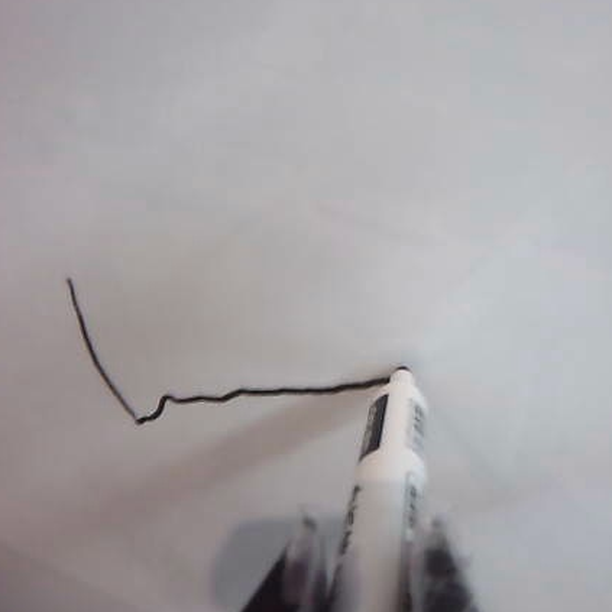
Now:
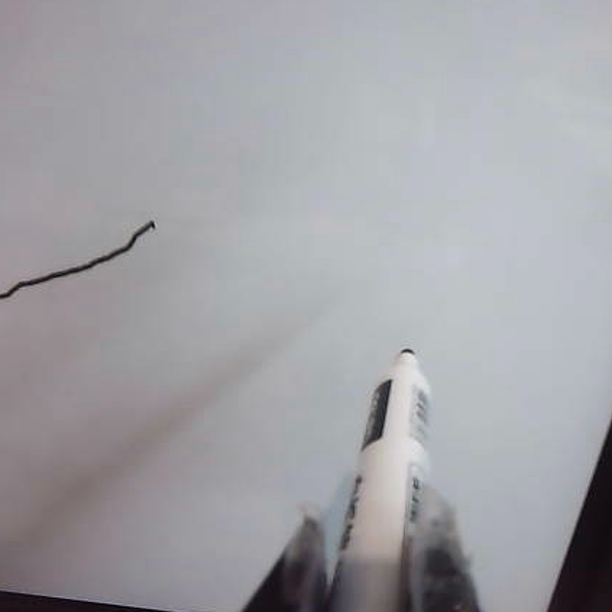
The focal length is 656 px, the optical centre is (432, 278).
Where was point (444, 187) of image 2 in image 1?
out of view
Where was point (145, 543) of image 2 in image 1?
out of view
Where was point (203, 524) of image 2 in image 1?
out of view
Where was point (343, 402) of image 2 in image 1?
out of view
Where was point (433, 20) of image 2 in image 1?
out of view
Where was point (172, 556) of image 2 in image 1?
out of view
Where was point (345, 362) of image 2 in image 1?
out of view
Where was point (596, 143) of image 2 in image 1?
out of view
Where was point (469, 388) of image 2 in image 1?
out of view
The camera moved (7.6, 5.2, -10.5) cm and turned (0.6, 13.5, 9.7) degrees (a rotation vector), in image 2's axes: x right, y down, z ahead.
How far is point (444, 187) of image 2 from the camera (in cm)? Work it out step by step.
Same point in image 1: out of view, so can't triangulate
Depth ≈ 27.6 cm
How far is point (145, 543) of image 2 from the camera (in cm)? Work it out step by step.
Same point in image 1: out of view, so can't triangulate
Depth ≈ 36.0 cm
